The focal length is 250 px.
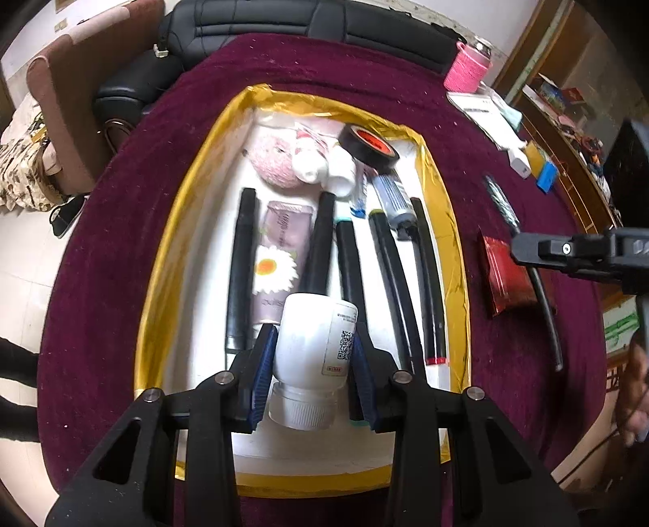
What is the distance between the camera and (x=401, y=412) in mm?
64

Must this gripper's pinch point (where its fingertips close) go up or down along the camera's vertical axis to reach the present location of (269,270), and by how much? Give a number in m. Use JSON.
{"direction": "up", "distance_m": 0.033}

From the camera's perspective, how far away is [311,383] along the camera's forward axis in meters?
0.090

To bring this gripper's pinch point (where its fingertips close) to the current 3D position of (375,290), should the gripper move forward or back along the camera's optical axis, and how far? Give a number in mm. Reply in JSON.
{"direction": "forward", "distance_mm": 39}

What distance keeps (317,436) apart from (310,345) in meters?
0.075

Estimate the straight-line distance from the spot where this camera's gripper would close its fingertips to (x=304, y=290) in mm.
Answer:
30

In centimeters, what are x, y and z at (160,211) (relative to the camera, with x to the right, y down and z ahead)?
(-11.6, -4.3, 16.2)

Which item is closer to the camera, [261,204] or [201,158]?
[201,158]

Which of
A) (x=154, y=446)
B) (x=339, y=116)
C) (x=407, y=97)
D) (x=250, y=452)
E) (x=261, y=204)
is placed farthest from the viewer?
(x=407, y=97)

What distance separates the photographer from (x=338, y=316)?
0.322 ft

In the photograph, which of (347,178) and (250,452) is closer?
(250,452)

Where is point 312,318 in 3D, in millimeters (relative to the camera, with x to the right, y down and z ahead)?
(0, 20, 97)

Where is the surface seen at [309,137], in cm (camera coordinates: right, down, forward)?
(-0.3, -10.5, 18.3)

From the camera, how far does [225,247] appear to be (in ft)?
0.527

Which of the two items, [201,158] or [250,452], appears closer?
[250,452]

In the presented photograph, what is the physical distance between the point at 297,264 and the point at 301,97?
0.517 ft

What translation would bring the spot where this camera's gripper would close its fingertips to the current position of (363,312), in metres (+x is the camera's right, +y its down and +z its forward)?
(0.033, -0.005, 0.026)

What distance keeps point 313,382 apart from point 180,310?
3.54 inches

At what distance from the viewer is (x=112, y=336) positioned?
0.394ft

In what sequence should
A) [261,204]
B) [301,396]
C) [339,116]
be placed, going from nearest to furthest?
1. [301,396]
2. [261,204]
3. [339,116]

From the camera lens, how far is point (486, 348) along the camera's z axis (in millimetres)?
171

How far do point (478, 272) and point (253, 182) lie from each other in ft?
0.719

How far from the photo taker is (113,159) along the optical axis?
0.577 feet

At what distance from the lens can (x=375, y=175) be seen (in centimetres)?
20.5

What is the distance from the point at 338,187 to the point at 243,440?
18.6cm

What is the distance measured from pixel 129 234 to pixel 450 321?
243 millimetres

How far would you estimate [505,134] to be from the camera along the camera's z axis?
0.369 metres
